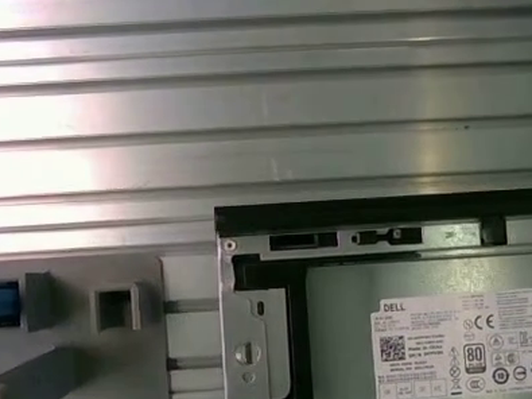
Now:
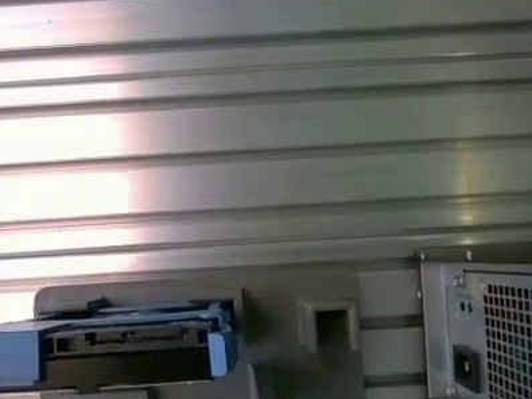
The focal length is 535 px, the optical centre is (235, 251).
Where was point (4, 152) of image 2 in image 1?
out of view
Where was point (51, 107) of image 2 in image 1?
out of view
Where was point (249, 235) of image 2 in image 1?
[58, 220]
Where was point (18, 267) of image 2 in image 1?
out of view
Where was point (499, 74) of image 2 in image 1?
[304, 65]
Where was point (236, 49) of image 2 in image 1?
[48, 40]
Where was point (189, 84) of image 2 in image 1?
[1, 74]
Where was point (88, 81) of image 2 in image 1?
out of view
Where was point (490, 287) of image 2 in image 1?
hidden
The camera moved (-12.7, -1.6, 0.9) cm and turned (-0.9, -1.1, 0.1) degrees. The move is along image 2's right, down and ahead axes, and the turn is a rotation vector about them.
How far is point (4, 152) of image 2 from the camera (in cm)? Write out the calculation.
Match in image 1: out of view, so can't triangulate
Depth by eye ~ 36.6 cm
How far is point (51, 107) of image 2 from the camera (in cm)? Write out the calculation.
Match in image 1: out of view, so can't triangulate
Depth by eye ~ 36.7 cm
